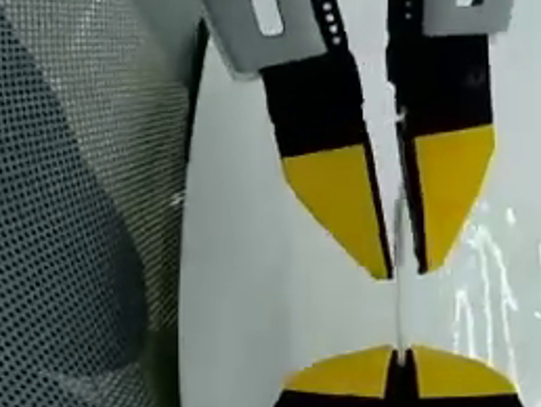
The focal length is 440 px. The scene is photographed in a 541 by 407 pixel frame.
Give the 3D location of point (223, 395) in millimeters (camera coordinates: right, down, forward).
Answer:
(-25, 85, 186)

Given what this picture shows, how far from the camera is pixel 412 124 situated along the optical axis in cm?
10.3

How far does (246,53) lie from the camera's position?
0.102 meters

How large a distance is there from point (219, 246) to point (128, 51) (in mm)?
142

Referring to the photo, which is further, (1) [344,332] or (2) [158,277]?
(2) [158,277]

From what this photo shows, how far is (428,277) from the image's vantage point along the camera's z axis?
215 millimetres

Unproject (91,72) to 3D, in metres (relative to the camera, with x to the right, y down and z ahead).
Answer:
(-0.110, -0.071, 0.239)

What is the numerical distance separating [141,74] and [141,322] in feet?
0.500

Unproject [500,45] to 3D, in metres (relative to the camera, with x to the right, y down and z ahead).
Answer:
(0.193, -0.135, 0.323)

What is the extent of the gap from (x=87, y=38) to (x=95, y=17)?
1.7 centimetres

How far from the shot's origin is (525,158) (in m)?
0.257

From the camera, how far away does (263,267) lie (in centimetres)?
21.9

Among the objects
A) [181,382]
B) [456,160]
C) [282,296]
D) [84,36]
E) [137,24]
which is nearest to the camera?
[456,160]

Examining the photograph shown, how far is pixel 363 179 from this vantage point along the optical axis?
4.37 inches

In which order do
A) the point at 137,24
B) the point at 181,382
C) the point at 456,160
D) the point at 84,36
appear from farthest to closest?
the point at 137,24, the point at 84,36, the point at 181,382, the point at 456,160

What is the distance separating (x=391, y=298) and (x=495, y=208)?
3.52 inches

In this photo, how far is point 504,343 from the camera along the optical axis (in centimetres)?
19.4

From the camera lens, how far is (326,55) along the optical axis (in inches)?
3.92

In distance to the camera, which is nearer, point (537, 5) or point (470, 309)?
point (470, 309)

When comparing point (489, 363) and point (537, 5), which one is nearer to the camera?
point (489, 363)

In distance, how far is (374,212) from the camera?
4.53 inches

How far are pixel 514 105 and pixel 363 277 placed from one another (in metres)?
0.183

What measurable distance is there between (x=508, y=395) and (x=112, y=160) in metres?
0.224
